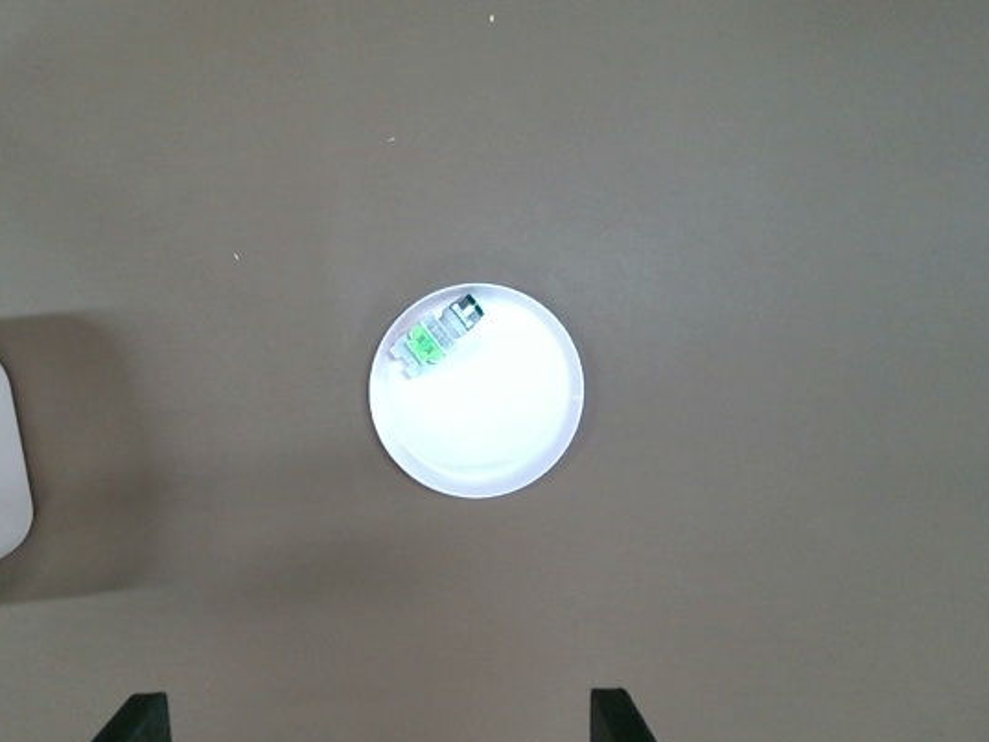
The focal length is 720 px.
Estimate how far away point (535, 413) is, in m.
0.62
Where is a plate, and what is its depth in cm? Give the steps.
Pixel: (474, 428)
Edges: (476, 284), (476, 498)
Size in the image = 498 - 284 = 214 px
True size ≈ 18.4 cm
Distance = focal length · true size / size in the image = 720 · 18.4 / 214 = 61.9 cm
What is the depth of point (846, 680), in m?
0.65
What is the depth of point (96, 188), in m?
0.62
